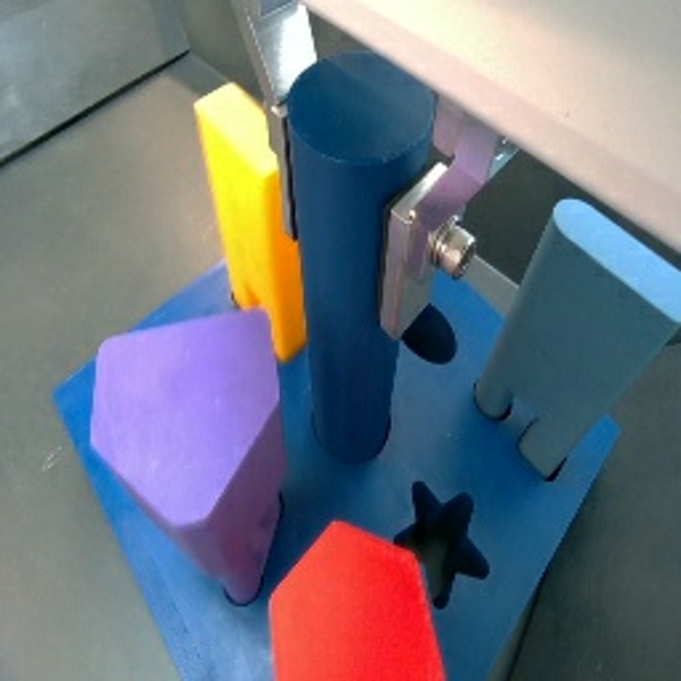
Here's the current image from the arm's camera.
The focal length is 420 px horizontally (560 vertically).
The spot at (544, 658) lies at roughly 0.21 meters from the camera.
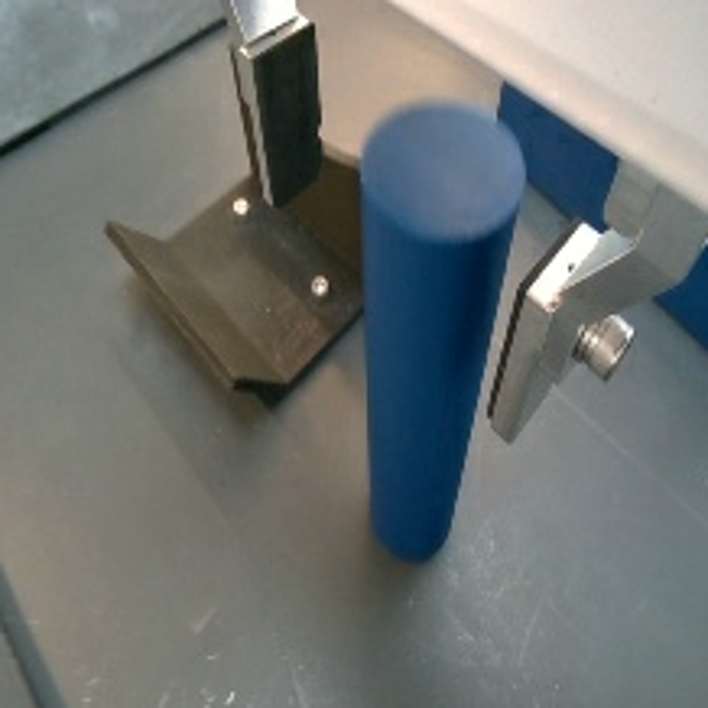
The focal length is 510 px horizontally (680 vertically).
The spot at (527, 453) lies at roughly 0.25 meters from the camera.
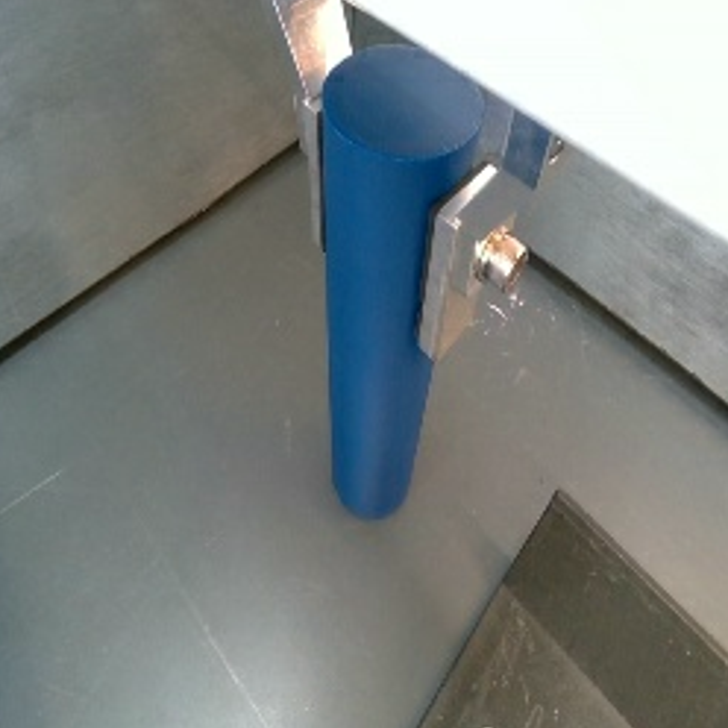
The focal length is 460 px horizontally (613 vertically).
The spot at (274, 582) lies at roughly 0.21 meters from the camera.
